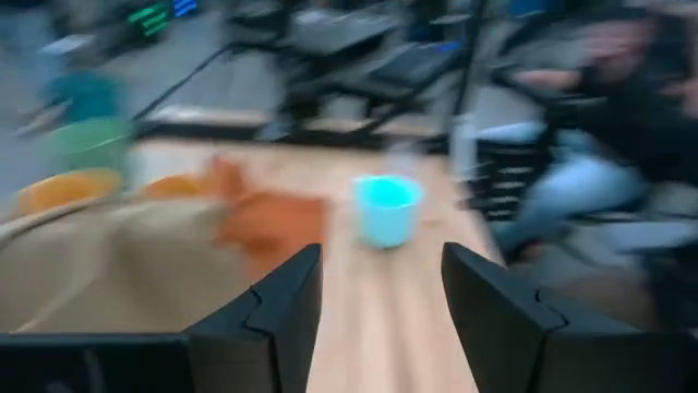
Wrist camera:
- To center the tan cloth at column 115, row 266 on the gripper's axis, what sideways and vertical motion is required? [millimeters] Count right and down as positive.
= [-215, 102]
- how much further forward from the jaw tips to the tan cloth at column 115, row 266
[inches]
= 6.5
